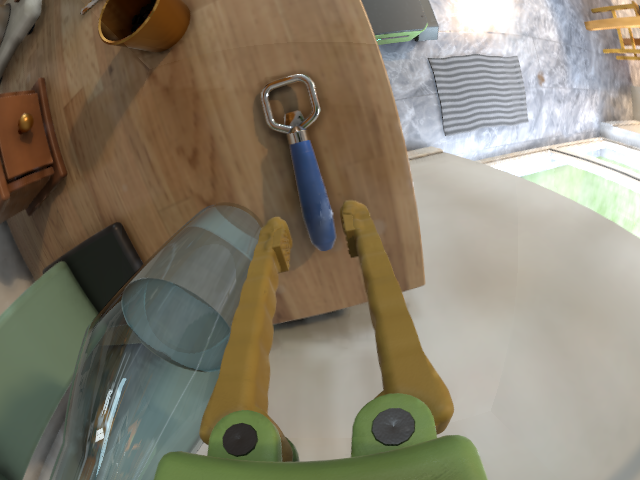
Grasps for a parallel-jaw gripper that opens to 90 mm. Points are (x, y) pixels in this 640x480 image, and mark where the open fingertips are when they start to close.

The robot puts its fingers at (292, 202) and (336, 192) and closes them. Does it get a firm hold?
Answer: Yes

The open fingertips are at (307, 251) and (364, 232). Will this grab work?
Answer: No

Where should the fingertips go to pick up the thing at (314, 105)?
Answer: [[279, 170], [331, 156]]

